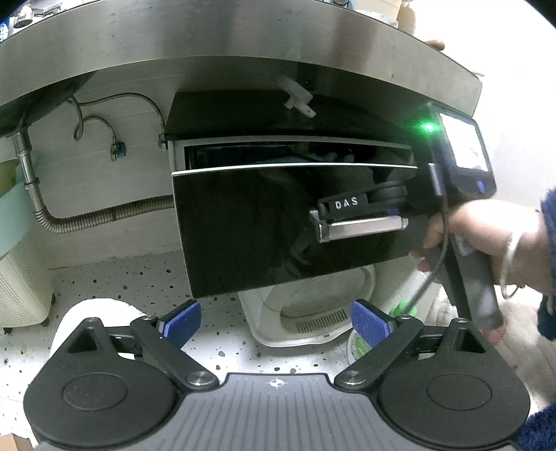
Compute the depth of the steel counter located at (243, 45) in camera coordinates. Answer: 18.5 centimetres
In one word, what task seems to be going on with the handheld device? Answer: Scanning
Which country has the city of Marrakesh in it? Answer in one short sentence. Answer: Marrakesh is in Morocco.
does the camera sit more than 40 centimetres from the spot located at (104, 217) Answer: yes
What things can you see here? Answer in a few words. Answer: Gripper jaws, handheld device, black panel, hoses, pale tubs, speckled floor
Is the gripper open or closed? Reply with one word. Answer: Open
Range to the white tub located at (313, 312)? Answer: 61.8 centimetres
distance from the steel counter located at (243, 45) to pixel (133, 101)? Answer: 59.0 centimetres
